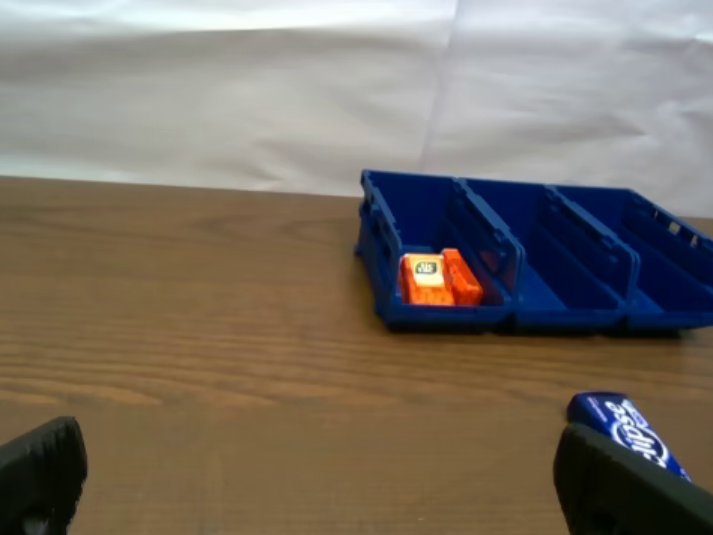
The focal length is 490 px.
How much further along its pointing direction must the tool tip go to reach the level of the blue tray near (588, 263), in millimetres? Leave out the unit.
330
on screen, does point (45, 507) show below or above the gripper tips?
below
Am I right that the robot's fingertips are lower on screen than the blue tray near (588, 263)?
yes
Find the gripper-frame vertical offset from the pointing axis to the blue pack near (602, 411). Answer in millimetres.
145 down
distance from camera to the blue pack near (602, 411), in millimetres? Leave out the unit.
311
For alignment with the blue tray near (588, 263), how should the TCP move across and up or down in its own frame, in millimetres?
225 right; 111 down
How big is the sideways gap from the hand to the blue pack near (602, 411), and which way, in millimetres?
177 right
